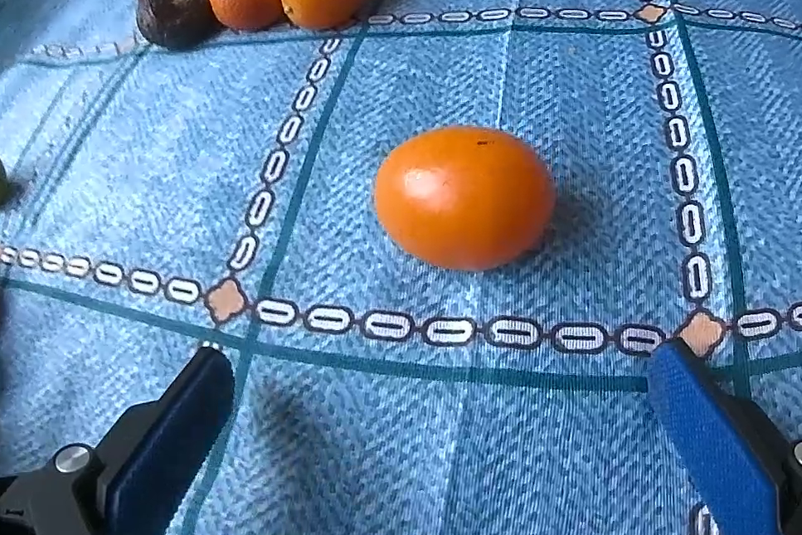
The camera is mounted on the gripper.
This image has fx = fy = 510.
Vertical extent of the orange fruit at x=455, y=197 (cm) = 3
